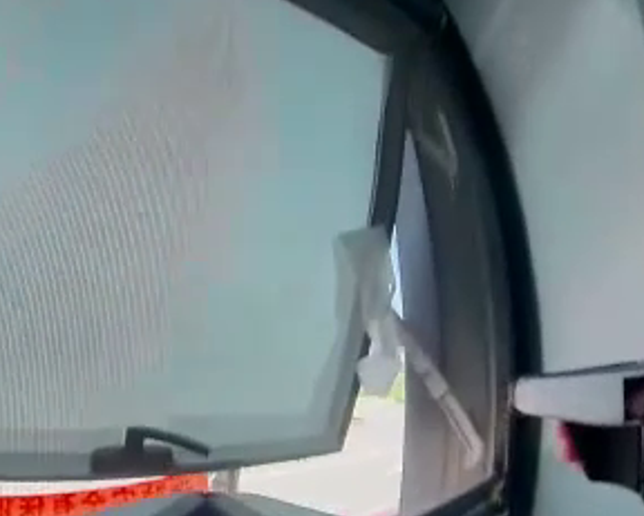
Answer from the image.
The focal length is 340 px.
1. camera to pixel (97, 311) distance pls
I need it in cm. Number only.
36.1
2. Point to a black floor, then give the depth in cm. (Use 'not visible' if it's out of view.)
not visible
3. Distance of pixel (392, 132) from the lens (cm)? Number only.
63.8
